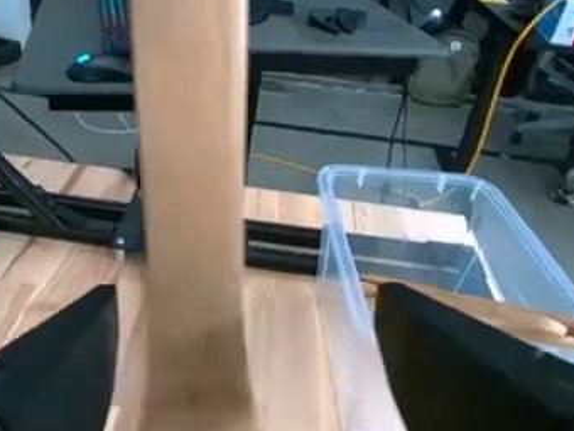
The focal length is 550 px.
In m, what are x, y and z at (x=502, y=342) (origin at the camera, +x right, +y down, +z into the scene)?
(0.031, 0.018, 0.085)

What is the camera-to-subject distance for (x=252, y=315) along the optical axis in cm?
60.5

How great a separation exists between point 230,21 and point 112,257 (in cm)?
58.8

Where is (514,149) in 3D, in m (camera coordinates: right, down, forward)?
(1.243, -0.368, 3.261)

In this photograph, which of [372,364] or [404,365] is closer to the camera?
[404,365]

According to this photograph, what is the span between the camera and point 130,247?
0.643 metres

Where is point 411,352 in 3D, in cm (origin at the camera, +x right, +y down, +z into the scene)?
(2.0, 2.3, 9.6)

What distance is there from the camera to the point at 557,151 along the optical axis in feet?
10.814

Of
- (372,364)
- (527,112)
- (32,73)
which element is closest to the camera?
(372,364)

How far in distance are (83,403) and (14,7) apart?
147.24 inches

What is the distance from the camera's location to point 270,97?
3.517 m

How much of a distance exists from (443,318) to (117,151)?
2589 mm

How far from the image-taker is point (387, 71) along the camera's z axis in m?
1.069

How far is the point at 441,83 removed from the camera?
3586mm

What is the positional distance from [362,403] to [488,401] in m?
0.442

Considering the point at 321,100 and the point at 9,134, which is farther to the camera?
the point at 321,100

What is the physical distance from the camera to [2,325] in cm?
52.3

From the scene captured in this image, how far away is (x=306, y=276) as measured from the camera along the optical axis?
2.222ft

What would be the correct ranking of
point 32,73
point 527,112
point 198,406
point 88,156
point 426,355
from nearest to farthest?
1. point 426,355
2. point 198,406
3. point 32,73
4. point 88,156
5. point 527,112

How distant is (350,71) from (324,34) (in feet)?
0.302

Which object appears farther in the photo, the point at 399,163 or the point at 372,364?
the point at 399,163

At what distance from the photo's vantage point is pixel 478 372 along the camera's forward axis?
7.8 centimetres

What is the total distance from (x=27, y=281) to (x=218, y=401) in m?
0.546
